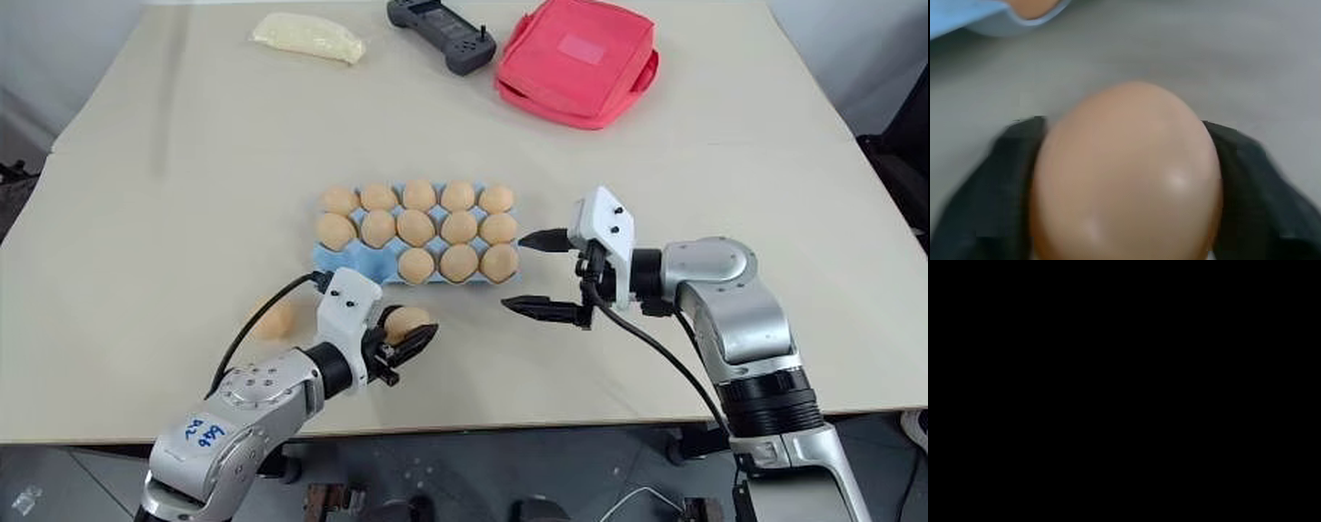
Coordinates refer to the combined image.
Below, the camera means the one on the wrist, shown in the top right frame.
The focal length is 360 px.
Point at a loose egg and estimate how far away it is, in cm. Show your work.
Pixel: (1123, 192)
Edge pixels: (1031, 196), (1221, 196)
Span in pixels = 1221 - 1031 = 190 px
Physical span ~ 3.8 cm
Distance from the camera = focal length * physical span / span in pixels = 360 * 3.8 / 190 = 7.2 cm
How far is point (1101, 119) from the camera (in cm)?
7.6
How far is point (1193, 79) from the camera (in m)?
0.12
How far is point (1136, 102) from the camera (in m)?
0.08
